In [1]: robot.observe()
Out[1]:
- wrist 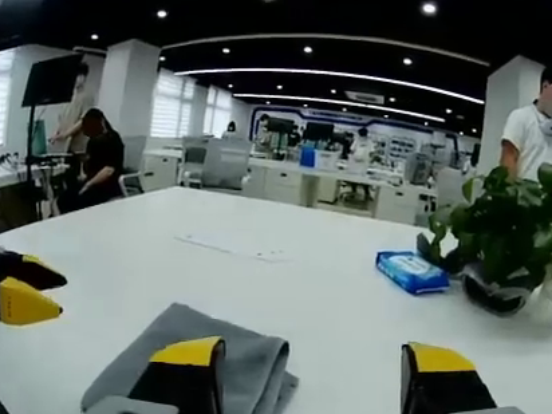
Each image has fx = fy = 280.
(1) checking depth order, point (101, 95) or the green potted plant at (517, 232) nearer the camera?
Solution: green potted plant at (517, 232)
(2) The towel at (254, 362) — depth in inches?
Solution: 10.3
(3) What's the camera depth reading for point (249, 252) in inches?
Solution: 26.2
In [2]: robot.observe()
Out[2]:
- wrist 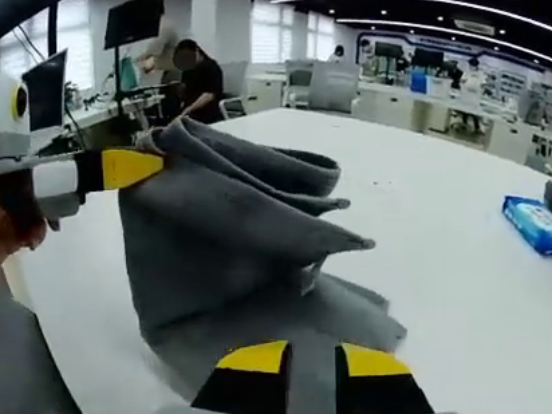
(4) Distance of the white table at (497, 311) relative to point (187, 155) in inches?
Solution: 14.2
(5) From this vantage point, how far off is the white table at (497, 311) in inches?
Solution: 9.4
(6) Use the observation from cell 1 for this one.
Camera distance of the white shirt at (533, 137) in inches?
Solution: 38.5
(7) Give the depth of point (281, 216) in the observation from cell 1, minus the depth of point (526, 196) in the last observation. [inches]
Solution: 20.7
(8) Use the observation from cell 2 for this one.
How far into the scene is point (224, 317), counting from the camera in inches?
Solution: 9.9
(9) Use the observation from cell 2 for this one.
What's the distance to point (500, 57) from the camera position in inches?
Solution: 165.8
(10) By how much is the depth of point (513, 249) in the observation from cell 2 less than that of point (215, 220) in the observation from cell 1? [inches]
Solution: 22.4
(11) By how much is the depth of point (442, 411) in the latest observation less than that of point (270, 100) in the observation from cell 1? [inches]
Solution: 218.5
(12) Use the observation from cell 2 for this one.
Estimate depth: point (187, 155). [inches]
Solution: 7.5
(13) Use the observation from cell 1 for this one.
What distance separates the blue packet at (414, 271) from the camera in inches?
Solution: 21.2
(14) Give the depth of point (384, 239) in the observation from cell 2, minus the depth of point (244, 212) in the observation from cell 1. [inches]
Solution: -26.4
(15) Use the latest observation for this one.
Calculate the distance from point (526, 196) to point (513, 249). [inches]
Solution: 12.9
